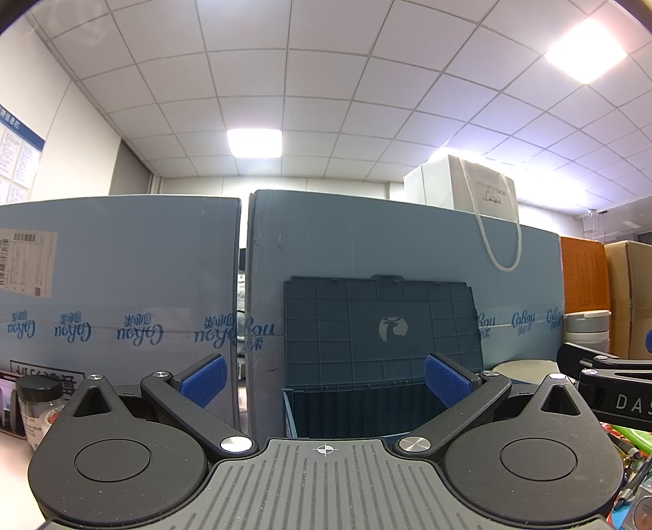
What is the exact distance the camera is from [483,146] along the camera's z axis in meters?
2.954

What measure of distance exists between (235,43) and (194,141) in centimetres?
162.2

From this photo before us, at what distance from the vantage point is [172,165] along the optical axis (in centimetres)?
346.0

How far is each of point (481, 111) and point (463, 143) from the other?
2.211ft

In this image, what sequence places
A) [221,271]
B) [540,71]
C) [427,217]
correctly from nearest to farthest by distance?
1. [221,271]
2. [427,217]
3. [540,71]

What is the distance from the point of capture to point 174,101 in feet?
7.133

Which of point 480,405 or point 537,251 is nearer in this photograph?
point 480,405

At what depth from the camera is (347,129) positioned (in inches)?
113.34

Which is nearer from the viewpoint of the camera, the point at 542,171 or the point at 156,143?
the point at 156,143

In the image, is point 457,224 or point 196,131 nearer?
point 457,224

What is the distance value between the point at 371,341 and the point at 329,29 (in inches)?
84.04

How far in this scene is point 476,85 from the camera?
76.70 inches

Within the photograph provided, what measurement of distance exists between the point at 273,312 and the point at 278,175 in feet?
13.495

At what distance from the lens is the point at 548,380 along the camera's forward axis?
0.267 ft

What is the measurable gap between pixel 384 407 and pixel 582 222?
6.951 m

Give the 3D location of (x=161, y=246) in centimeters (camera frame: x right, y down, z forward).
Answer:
(-16.6, -3.6, 27.2)

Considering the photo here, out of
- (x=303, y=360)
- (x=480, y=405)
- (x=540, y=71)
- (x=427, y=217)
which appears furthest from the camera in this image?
(x=540, y=71)

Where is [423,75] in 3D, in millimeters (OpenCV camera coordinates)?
(764, -1656, 1941)

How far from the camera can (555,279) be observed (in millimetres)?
378

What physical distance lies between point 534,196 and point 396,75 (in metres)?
3.607

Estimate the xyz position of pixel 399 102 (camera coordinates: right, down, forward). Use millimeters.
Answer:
(655, -1628, 2365)

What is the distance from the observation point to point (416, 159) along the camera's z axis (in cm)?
347.9

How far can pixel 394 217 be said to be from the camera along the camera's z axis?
0.310 metres
